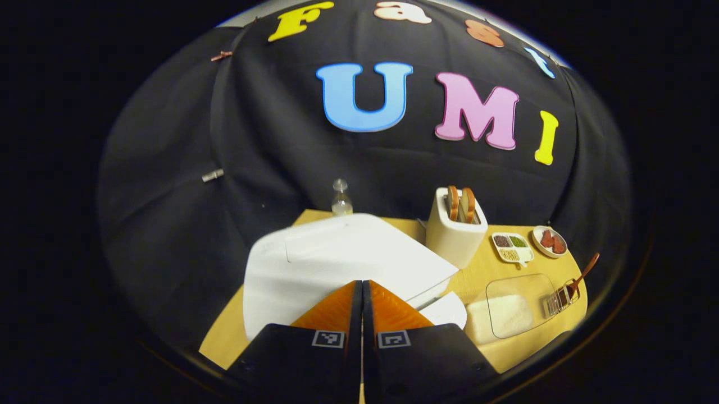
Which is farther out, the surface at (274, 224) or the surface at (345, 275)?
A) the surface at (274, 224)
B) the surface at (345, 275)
A
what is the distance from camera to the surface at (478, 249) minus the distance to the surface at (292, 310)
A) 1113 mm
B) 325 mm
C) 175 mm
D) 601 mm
B
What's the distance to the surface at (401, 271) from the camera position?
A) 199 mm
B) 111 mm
A
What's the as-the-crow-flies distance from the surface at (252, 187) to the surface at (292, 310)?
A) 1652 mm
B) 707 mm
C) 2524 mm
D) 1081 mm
B
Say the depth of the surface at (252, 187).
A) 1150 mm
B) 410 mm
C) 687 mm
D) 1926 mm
C
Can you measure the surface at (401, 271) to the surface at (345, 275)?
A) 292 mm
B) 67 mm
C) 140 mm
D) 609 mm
B
